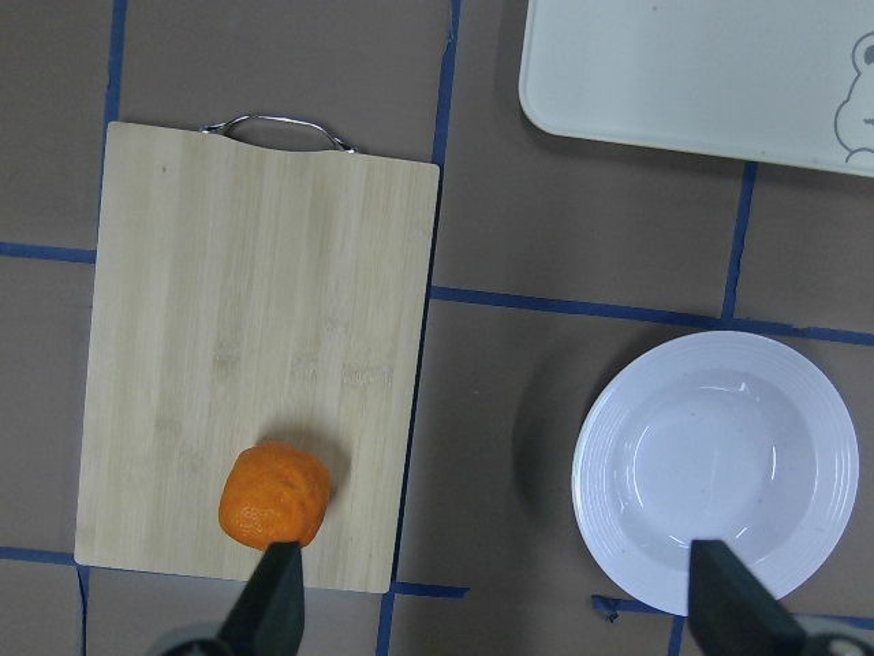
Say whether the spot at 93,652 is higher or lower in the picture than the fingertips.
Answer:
lower
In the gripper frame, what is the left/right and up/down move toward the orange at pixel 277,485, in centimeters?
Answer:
12.4 centimeters to the left and 7.7 centimeters down
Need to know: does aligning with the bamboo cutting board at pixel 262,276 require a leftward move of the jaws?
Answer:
yes
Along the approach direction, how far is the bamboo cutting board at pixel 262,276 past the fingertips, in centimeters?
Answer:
~31.8 centimeters
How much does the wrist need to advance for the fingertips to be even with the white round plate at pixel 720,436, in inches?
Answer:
~13.6 inches
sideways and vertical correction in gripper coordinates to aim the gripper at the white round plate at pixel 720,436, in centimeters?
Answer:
21.0 centimeters to the right and 6.7 centimeters down
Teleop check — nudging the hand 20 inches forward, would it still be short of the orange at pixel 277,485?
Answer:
no
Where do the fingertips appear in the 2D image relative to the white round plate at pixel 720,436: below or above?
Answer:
below
